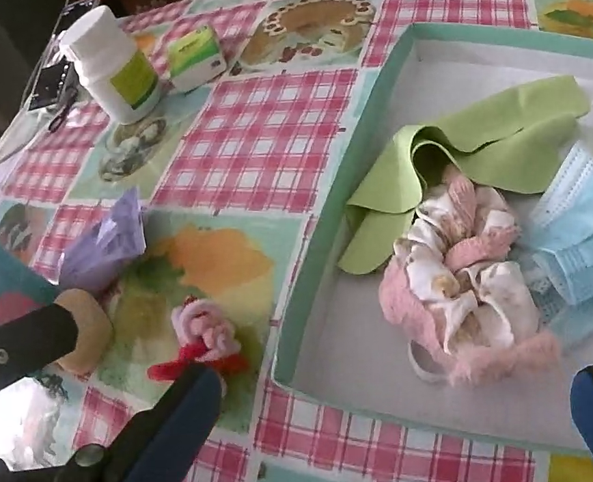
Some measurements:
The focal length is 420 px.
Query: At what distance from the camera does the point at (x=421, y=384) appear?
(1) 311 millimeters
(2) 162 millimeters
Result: (2)
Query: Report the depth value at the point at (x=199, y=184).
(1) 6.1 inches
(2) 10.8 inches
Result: (2)
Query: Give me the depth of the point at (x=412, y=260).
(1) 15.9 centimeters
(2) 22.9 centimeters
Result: (1)
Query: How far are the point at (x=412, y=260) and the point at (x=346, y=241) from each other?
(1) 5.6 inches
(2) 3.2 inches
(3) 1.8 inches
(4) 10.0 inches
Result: (3)
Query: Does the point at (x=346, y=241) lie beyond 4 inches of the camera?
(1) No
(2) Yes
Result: (2)
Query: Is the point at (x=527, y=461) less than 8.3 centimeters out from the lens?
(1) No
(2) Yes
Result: (1)
